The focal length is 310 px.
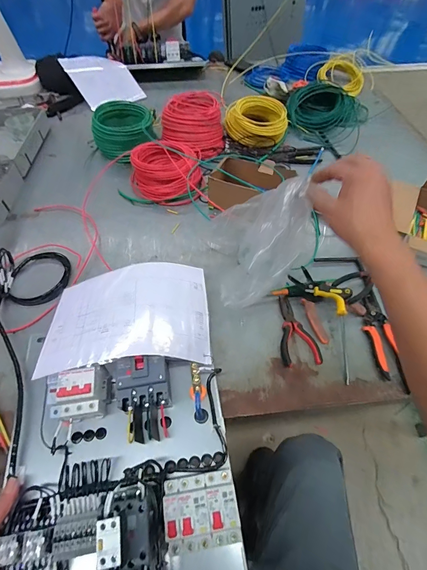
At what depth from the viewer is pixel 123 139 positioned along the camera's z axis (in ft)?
2.965

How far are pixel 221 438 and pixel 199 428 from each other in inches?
2.34

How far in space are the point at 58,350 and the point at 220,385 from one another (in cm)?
27.0

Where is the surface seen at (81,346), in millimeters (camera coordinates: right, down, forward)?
(-209, 97, 490)

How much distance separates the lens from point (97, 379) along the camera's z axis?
1.531 feet

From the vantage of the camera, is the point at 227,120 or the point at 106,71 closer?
the point at 227,120

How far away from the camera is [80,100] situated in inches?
43.61

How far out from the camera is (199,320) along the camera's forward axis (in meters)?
0.556

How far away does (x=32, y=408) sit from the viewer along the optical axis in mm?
503

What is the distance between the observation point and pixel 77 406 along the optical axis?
18.03 inches

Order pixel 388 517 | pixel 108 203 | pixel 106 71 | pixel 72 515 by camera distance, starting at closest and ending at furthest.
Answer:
pixel 72 515 → pixel 108 203 → pixel 388 517 → pixel 106 71

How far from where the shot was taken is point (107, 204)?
798mm

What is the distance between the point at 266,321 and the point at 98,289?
32.2cm

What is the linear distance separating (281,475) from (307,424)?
24.98 inches

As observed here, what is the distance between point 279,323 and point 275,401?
147mm

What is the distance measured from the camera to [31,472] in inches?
17.97

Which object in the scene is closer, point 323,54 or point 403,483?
point 403,483

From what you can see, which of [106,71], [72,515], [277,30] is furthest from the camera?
[277,30]

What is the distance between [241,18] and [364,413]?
7.933 ft

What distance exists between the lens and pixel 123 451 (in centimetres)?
47.7

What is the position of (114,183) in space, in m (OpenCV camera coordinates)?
(-0.275, -0.281, 0.859)

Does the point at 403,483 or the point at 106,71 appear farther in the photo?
the point at 106,71

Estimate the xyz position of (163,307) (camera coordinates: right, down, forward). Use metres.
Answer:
(-0.087, 0.040, 0.544)
